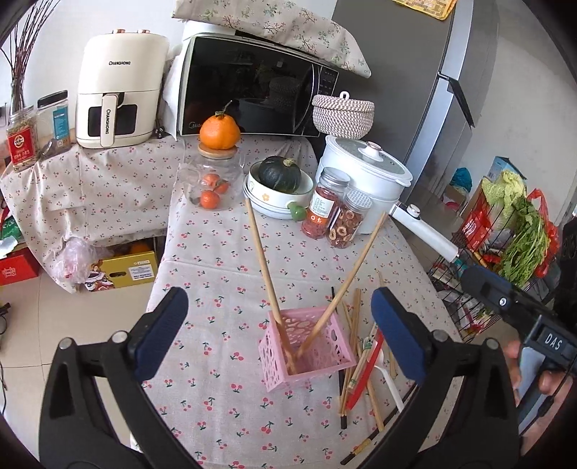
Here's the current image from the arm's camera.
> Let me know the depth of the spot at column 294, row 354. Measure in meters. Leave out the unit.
0.211
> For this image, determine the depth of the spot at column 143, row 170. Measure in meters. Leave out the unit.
0.478
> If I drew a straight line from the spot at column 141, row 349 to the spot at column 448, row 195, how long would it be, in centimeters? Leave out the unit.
284.5
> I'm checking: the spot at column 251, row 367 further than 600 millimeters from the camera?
No
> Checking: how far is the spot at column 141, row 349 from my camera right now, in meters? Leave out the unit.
0.061
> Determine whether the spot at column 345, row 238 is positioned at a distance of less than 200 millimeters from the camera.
No
